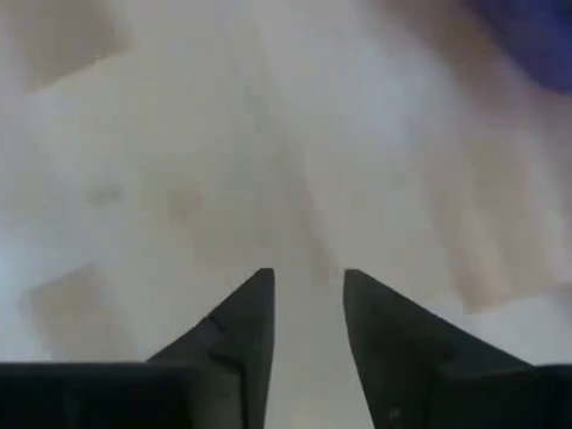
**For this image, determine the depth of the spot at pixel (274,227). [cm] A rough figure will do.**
16

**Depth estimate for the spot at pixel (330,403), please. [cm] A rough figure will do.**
17

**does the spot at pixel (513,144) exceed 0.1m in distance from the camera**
Yes.

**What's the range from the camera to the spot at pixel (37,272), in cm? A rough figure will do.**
16

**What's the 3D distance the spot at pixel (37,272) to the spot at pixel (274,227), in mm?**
106

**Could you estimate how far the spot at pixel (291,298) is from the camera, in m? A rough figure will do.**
0.16

